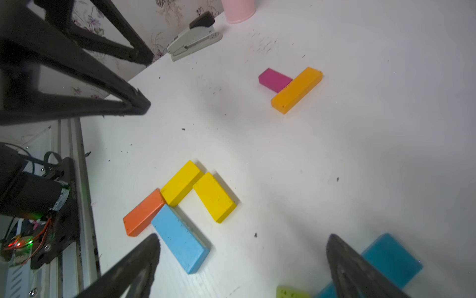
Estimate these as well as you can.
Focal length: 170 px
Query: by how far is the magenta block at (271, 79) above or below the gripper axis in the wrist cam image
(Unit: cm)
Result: Seen from the wrist camera, the magenta block at (271, 79) sits off the gripper axis vertically, at 5.7 centimetres up.
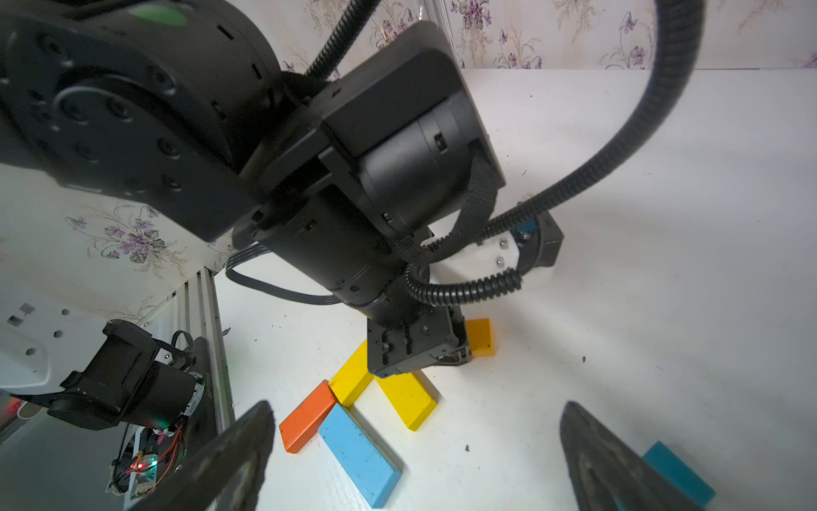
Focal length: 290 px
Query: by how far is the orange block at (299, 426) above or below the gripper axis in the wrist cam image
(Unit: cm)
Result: Seen from the wrist camera, the orange block at (299, 426) sits off the gripper axis vertically, at 18.0 centimetres down.
